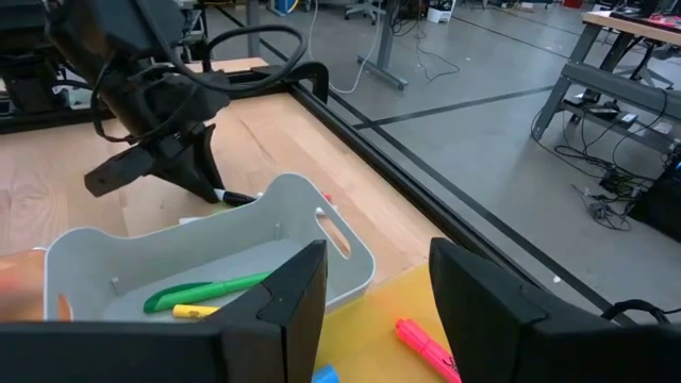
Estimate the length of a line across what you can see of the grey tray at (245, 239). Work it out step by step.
True size ≈ 21.0 cm
Edges: (45, 255), (362, 241)
Size in pixels = √((362 - 45)² + (255 - 241)²) = 317 px
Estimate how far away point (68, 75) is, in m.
0.492
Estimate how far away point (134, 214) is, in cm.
36.4
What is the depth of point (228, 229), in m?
0.313
